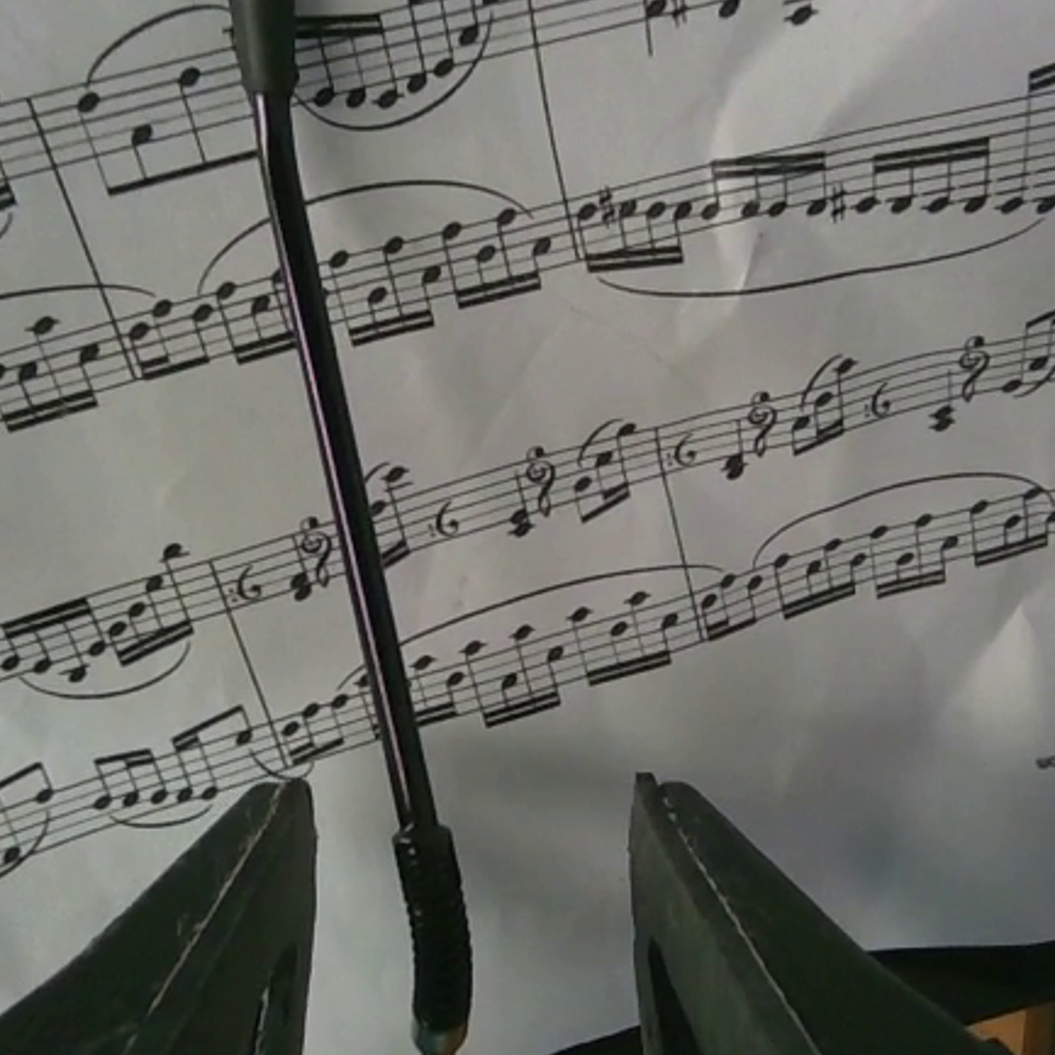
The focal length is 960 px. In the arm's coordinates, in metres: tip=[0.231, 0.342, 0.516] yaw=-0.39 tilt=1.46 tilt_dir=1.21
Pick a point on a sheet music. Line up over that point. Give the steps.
Sheet music: pixel (790, 264)
Going straight down, the gripper lands at: (545, 1004)
Gap right in the image ≈ 0.043 m
Gap up in the image ≈ 0.032 m
Image right, in the arm's axes = (cos(yaw), sin(yaw)) = (cos(-0.39), sin(-0.39)) = (0.925, -0.380)
Image up, in the arm's axes = (-sin(yaw), cos(yaw)) = (0.380, 0.925)
Move = gap right × image right + gap up × image up = 0.043 × (0.925, -0.380) + 0.032 × (0.380, 0.925) = (0.052, 0.013) m
Target = tip + move = (0.231, 0.342) + (0.052, 0.013) = (0.283, 0.355) m
Distance to move = √(0.052² + 0.013²) = 0.054 m
Lined up before the move (within 0.02 m)? 0.054 ≥ 0.02, so no
